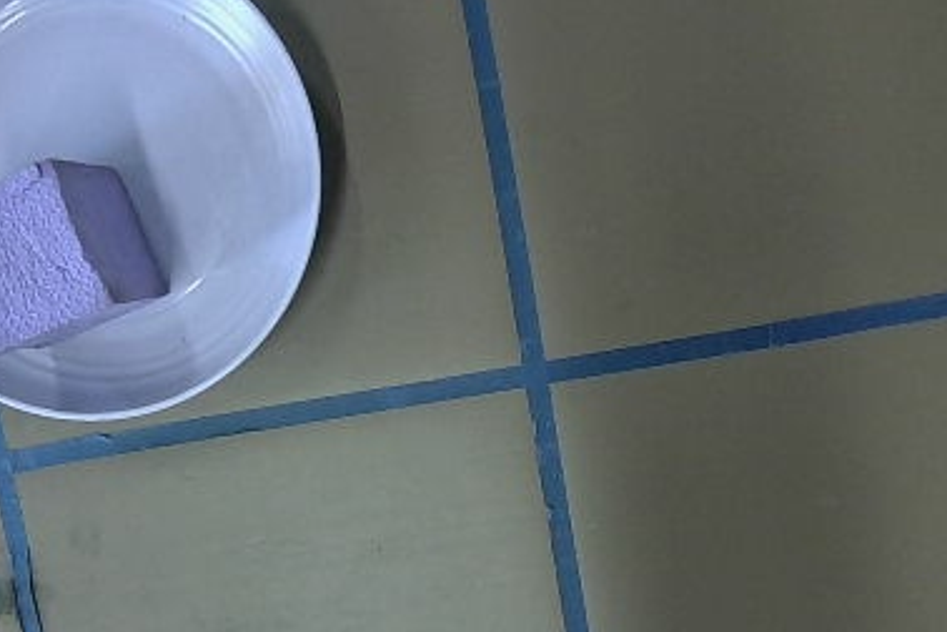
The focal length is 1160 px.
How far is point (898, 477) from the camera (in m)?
0.48
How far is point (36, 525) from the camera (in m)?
0.52
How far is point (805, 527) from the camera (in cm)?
48.5
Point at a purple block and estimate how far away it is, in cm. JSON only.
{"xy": [51, 259], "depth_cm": 42.9}
